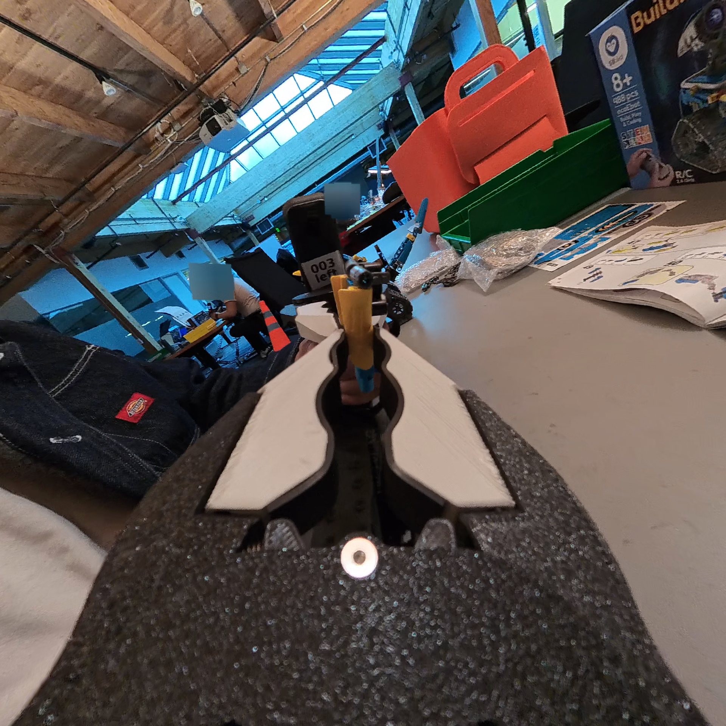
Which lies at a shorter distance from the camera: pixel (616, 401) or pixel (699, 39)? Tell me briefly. Between pixel (616, 401) and pixel (699, 39), the lens is nearest to pixel (616, 401).
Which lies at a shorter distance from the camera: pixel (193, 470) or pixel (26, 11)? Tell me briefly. Between pixel (193, 470) and pixel (26, 11), the lens is nearest to pixel (193, 470).
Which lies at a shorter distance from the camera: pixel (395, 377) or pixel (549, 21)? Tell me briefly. Between pixel (395, 377) and pixel (549, 21), the lens is nearest to pixel (395, 377).
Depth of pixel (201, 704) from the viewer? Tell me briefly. From the viewpoint of this photo, pixel (201, 704) is 38 millimeters away.
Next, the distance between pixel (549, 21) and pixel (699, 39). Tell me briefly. Taking depth into account, pixel (549, 21) and pixel (699, 39) are 6771 millimeters apart.
